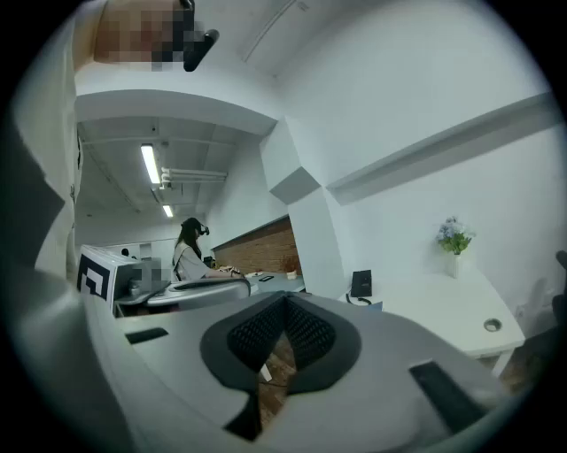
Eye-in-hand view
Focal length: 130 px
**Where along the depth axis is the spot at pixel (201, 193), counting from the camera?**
It's 11.5 feet away.

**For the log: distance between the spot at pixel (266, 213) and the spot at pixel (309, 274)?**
roughly 2.7 feet

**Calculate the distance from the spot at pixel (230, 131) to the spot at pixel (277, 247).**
Just about 6.4 feet.

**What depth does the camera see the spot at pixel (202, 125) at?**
The spot at pixel (202, 125) sits about 5.1 feet away.

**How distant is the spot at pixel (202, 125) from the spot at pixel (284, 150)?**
It's about 5.6 feet.

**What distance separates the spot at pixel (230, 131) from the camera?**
Depth: 5.9 feet.

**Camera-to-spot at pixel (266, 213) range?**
It's roughly 5.0 feet from the lens.

